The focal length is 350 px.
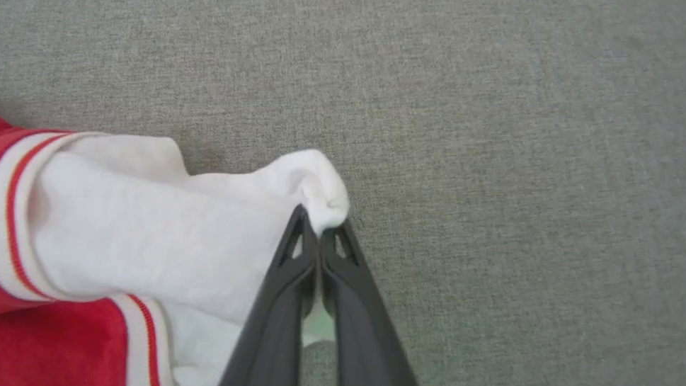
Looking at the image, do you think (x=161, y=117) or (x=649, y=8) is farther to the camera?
(x=649, y=8)

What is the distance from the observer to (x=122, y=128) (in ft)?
0.479

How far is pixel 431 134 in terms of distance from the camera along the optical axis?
0.158 metres

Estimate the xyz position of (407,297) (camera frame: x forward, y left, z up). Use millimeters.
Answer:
(143, -25, -41)

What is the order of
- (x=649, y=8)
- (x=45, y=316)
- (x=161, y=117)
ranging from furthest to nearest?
(x=649, y=8), (x=161, y=117), (x=45, y=316)

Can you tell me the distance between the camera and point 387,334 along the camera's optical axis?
6.4 cm

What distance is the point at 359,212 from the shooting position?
147 millimetres

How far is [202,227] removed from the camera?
10.2cm

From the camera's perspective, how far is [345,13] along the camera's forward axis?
0.171 m

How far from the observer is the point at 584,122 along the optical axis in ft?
0.550

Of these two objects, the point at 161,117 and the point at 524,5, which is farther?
the point at 524,5

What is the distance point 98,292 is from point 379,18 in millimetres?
167

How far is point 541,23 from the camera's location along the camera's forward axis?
0.181 meters

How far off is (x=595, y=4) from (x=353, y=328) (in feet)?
0.735

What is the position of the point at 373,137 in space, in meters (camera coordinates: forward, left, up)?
(0.155, -0.013, 0.025)

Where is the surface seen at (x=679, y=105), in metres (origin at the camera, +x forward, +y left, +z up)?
(0.177, -0.168, 0.044)

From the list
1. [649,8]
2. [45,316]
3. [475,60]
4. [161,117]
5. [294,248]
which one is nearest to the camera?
[294,248]

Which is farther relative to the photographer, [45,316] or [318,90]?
[318,90]

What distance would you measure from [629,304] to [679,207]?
5.3 cm

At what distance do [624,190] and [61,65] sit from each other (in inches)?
10.46

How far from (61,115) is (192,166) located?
67mm

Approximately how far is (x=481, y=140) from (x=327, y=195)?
0.095 m

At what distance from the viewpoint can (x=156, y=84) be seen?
6.01 inches
